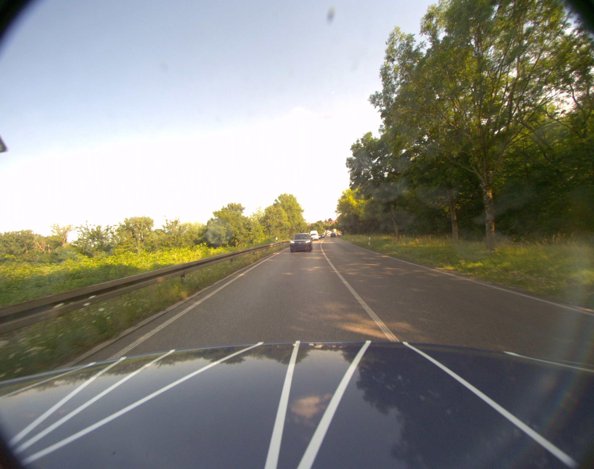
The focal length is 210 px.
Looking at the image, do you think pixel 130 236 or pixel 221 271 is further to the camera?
pixel 130 236

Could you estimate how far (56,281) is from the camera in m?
6.80

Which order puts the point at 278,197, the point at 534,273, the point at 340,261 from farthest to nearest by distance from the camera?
the point at 278,197 → the point at 340,261 → the point at 534,273

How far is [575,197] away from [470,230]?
8.43 m

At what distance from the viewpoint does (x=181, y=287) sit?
19.3 ft

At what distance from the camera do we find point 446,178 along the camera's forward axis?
1533 centimetres

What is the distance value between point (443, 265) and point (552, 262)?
3604 mm

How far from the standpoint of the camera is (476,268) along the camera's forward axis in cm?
840

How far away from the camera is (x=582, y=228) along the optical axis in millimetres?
15051

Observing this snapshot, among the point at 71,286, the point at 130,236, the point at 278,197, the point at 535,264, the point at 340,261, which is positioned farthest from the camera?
the point at 278,197

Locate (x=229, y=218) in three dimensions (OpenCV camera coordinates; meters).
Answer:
(-10.64, -2.78, 32.13)

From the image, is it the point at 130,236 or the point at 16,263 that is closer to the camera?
the point at 16,263

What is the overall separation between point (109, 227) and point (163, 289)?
74.1 feet

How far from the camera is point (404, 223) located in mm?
38337

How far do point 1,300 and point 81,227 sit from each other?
20467 millimetres

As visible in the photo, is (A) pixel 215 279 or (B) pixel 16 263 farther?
(B) pixel 16 263

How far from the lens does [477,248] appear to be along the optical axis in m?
14.5

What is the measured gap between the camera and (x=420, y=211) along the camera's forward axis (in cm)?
2997

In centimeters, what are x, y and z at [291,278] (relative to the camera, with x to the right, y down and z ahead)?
(-26, 156, 782)

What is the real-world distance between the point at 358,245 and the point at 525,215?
15.0 metres

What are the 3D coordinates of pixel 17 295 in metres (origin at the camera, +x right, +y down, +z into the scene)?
(-7.46, 1.56, 5.55)

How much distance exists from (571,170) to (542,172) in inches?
112

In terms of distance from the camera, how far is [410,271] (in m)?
8.87
